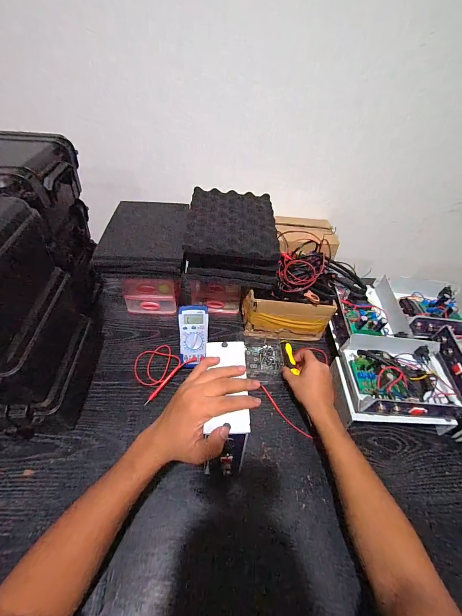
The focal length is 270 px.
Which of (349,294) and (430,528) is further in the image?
(349,294)

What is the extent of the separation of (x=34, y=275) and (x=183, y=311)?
11.37 inches

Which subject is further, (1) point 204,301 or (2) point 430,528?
(1) point 204,301

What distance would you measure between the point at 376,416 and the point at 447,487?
16.8cm

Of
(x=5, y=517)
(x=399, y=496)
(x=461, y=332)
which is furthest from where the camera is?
(x=461, y=332)

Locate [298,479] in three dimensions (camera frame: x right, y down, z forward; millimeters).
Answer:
(124, 312, 498)

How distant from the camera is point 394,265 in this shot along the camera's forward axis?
196.8 cm

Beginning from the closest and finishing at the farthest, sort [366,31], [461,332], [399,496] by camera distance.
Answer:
[399,496] < [461,332] < [366,31]

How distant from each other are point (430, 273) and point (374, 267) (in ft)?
1.582

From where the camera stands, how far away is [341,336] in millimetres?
616

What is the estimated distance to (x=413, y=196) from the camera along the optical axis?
146.2cm

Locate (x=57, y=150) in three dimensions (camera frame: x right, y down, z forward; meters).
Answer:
(-0.350, -0.317, 0.550)

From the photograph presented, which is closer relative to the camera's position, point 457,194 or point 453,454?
point 453,454

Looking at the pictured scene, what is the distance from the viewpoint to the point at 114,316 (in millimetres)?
728

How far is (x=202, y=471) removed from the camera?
0.491 metres

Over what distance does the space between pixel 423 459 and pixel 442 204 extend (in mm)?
1426

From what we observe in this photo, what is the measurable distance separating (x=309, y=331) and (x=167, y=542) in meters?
0.499

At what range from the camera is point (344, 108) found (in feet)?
3.669

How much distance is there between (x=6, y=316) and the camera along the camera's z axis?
361 millimetres

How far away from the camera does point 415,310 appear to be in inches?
27.38

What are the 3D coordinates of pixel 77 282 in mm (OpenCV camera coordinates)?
(-366, -60, 653)

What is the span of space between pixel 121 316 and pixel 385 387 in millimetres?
639

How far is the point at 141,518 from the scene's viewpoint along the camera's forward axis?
44.5 centimetres
